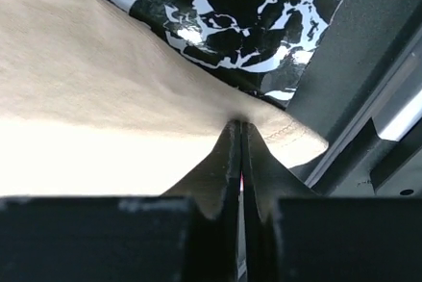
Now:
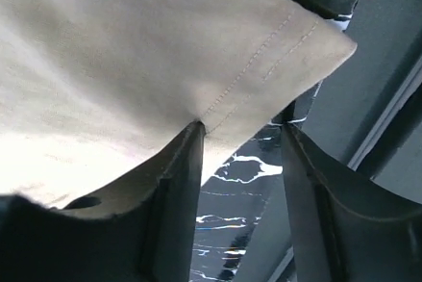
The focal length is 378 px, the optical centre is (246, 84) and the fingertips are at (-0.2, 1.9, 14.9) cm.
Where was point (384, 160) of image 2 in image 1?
[327, 193]
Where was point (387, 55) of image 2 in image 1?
[330, 109]
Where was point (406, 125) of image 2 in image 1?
[343, 168]
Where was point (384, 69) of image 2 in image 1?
[327, 120]
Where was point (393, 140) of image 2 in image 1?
[333, 179]
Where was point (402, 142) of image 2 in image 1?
[340, 182]
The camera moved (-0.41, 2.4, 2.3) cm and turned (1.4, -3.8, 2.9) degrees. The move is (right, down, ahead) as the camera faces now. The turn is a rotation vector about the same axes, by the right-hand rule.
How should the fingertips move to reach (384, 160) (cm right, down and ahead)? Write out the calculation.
In image 1: (327, 193)
Lens distortion: small
Without the rotation = (327, 193) rotated by (-1.4, 3.8, -2.9) degrees = (360, 200)
Disparity in y = 200 - 160 = 40 px
Pixels from centre = 200 - 84 = 116 px
Depth = (focal length * move down - pixels from centre * move ahead) / disparity = (378 * 2.4 - 116 * 2.3) / 40 = (907.2 - 266.8) / 40 = 640.4 / 40 = 16.0 cm
Right of the camera = (x - centre x) * depth / focal length = (384 - 246) * 16.0 / 378 = 5.8 cm
Down from the camera = (y - centre y) * depth / focal length = (160 - 84) * 16.0 / 378 = 3.2 cm
From the fingertips = (right, down, depth) - fingertips = (5.8, 3.2, 16.0) - (-0.2, 1.9, 14.9) = (6.0, 1.3, 1.1) cm
Between the fingers? no
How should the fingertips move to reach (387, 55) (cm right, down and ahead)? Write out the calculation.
In image 1: (330, 109)
Lens distortion: small
Without the rotation = (330, 109) rotated by (-1.4, 3.8, -2.9) degrees = (358, 114)
Disparity in y = 114 - 55 = 59 px
Pixels from centre = 114 - 84 = 30 px
Depth = (focal length * move down - pixels from centre * move ahead) / disparity = (378 * 2.4 - 30 * 2.3) / 59 = (907.2 - 69) / 59 = 838.2 / 59 = 14.2 cm
Right of the camera = (x - centre x) * depth / focal length = (387 - 246) * 14.2 / 378 = 5.3 cm
Down from the camera = (y - centre y) * depth / focal length = (55 - 84) * 14.2 / 378 = -1.1 cm
From the fingertips = (right, down, depth) - fingertips = (5.3, -1.1, 14.2) - (-0.2, 1.9, 14.9) = (5.5, -3.0, -0.7) cm
Between the fingers? no
